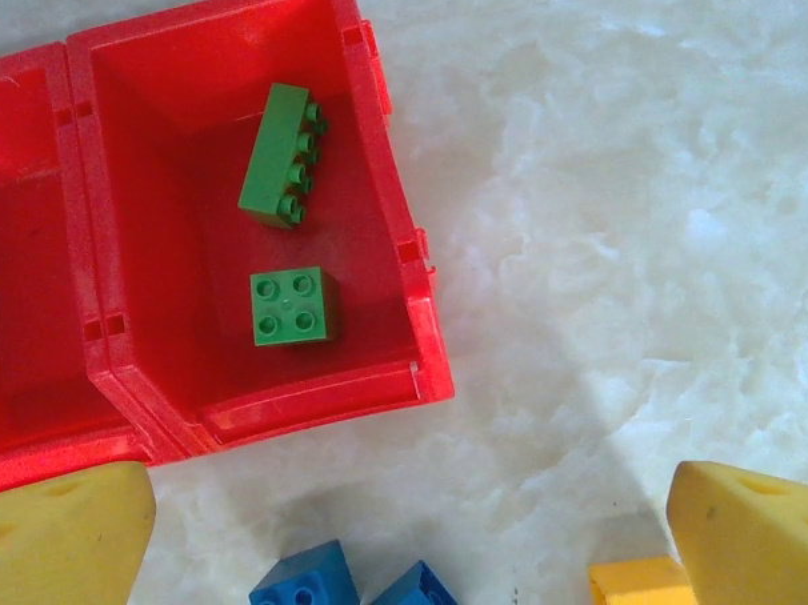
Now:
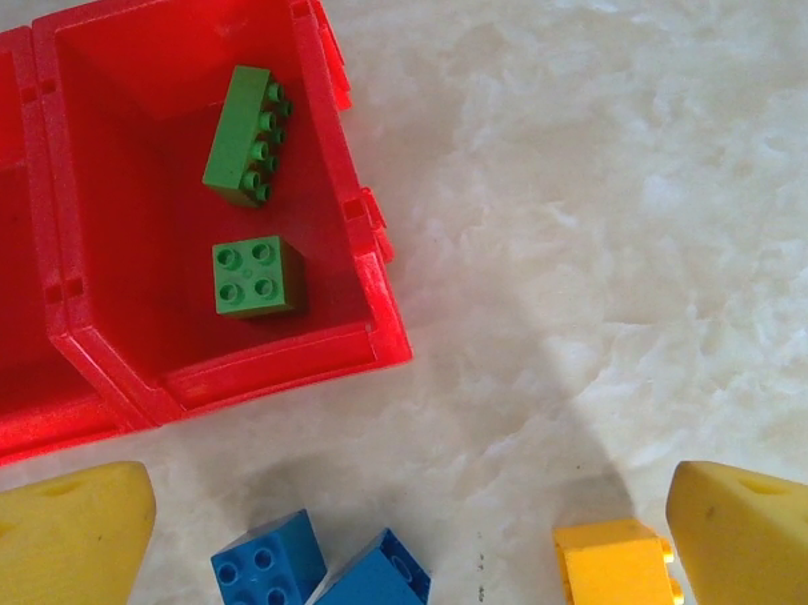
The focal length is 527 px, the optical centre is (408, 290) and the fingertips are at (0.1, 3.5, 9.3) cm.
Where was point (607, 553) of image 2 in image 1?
[649, 598]
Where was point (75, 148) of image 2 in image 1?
[112, 174]
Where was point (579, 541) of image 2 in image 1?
[618, 583]
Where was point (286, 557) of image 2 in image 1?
[326, 597]
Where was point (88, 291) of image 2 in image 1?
[129, 328]
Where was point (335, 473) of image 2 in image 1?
[369, 504]
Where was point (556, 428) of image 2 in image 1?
[593, 464]
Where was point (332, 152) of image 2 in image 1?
[385, 188]
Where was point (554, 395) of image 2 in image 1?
[591, 430]
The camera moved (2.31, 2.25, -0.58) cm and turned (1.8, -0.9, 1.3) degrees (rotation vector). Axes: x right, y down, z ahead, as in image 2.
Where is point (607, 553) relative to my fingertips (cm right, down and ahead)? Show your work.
In image 1: (649, 598)
Lens distortion: small
With the camera's turn undone = (649, 598) rotated by (-1.8, 0.9, -1.3) degrees = (671, 617)
Parallax in x = 671 - 607 = 64 px
Pixels from centre = 671 - 408 = 263 px
Depth = (focal length * move right - pixels from centre * move ahead) / parallax = (527 * 2.31 - 263 * (-0.58)) / 64 = (1217.37 - (-152.54)) / 64 = 1369.91 / 64 = 21.4 cm
Right of the camera ≈ 8.2 cm
Down from the camera ≈ 10.8 cm
From the fingertips = (right, down, depth) - fingertips = (8.2, 10.8, 21.4) - (0.1, 3.5, 9.3) = (8.1, 7.3, 12.1) cm
Between the fingers? no
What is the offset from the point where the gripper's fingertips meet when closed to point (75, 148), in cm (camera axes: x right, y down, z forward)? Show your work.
In image 1: (112, 174)
Lens distortion: small
With the camera's turn undone = (112, 174) rotated by (-1.8, 0.9, -1.3) degrees = (122, 199)
Parallax in y = 199 - 148 = 51 px
Pixels from centre = 199 - 290 = -91 px
Depth = (focal length * move down - pixels from centre * move ahead) / parallax = (527 * 2.25 - (-91) * (-0.58)) / 51 = (1185.75 - 52.78) / 51 = 1132.97 / 51 = 22.2 cm
Right of the camera ≈ -14.3 cm
Down from the camera ≈ -6.0 cm
From the fingertips = (right, down, depth) - fingertips = (-14.3, -6.0, 22.2) - (0.1, 3.5, 9.3) = (-14.4, -9.5, 12.9) cm
Between the fingers? no
